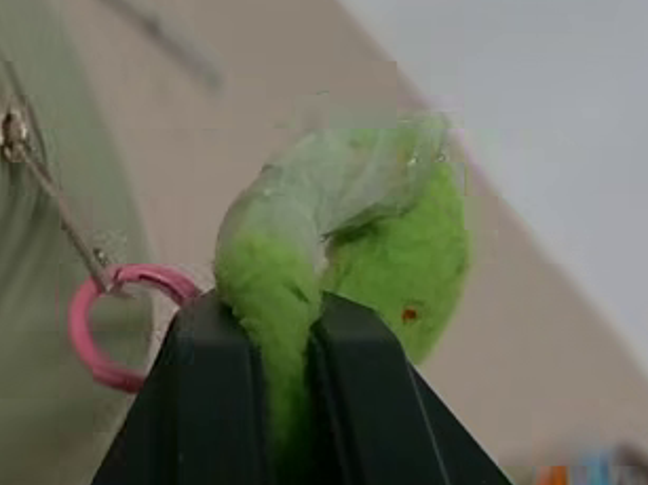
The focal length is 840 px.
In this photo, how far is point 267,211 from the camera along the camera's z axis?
0.088 m

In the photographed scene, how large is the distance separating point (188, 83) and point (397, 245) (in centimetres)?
33.9

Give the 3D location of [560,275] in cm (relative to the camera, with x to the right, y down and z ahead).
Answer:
(16.7, 2.3, 63.9)

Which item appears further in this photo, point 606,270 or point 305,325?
point 606,270

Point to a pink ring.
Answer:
(112, 325)

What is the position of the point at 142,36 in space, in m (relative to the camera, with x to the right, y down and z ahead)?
(-0.095, -0.107, 0.425)

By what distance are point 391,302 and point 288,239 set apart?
3.0 centimetres

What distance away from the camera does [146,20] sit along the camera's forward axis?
0.440m

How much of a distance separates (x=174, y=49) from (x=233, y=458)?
40.3 centimetres

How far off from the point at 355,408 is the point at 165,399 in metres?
0.016

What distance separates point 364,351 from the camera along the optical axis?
0.077 m

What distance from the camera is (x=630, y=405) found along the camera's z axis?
593mm

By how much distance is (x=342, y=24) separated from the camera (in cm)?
64.6

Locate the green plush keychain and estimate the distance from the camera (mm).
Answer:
(353, 241), 111 mm

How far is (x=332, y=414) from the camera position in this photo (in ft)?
0.235

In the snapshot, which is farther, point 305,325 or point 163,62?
point 163,62

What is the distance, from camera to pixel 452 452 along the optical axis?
0.071m

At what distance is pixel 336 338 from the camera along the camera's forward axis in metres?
0.078
